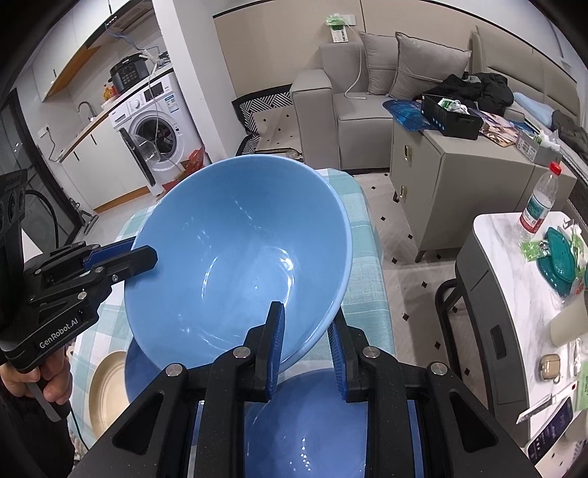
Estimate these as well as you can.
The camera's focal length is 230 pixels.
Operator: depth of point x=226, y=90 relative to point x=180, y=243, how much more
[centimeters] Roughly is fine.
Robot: 105 cm.
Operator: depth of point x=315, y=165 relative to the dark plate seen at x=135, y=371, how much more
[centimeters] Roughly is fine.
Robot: 94 cm.
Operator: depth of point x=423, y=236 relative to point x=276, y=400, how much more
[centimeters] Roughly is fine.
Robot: 47 cm.
